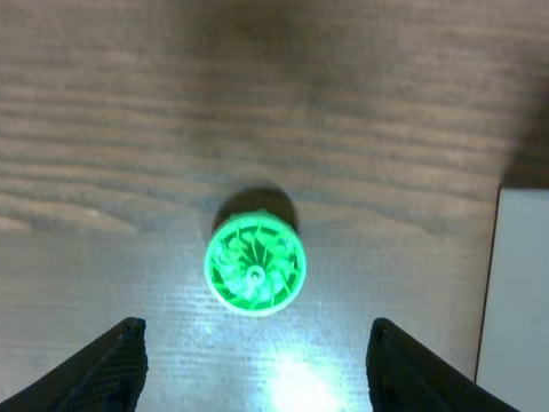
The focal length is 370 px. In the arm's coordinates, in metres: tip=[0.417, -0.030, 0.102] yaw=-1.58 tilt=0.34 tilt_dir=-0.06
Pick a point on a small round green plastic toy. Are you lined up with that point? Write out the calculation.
Small round green plastic toy: pixel (254, 256)
Going straight down, the gripper lands at: (246, 254)
Offset right in the image: about 0.004 m
Offset up in the image: about -0.001 m
Image right, in the arm's axes = (cos(yaw), sin(yaw)) = (cos(-1.58), sin(-1.58)) = (-0.009, -1.000)
Image up, in the arm's axes = (-sin(yaw), cos(yaw)) = (1.000, -0.009)
Move = offset right * image right + offset up * image up = 0.004 * (-0.009, -1.000) + (-0.001) * (1.000, -0.009) = (-0.001, -0.004) m
Target = tip + move = (0.417, -0.030) + (-0.001, -0.004) = (0.416, -0.034) m
Distance to move = sqrt((-0.001)^2 + (-0.004)^2) = 0.004 m
Lined up (within 0.02 m)? 0.004 < 0.02, so yes
